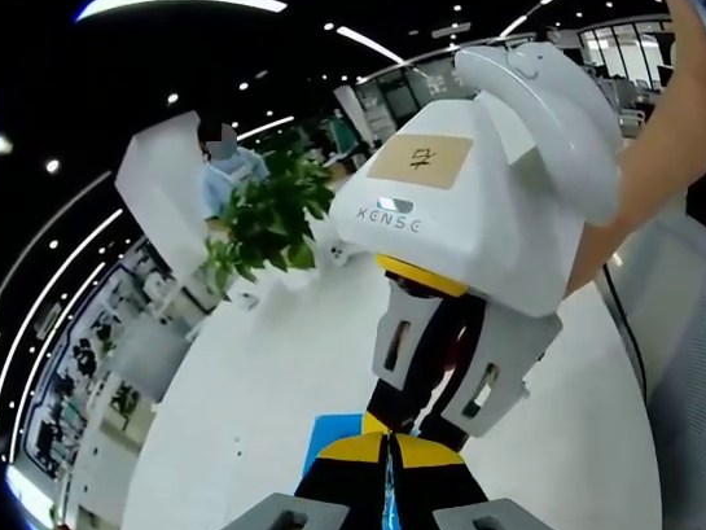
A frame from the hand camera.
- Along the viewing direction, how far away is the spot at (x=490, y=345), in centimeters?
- Maybe 9.7 centimeters.
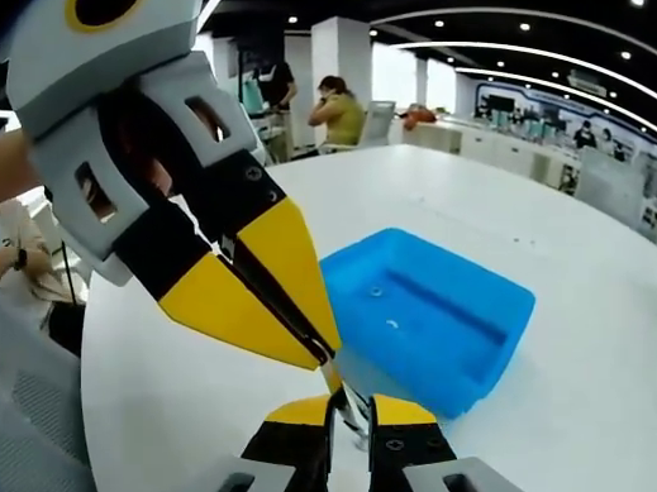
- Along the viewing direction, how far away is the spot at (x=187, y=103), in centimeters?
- Maybe 7.6 centimeters.
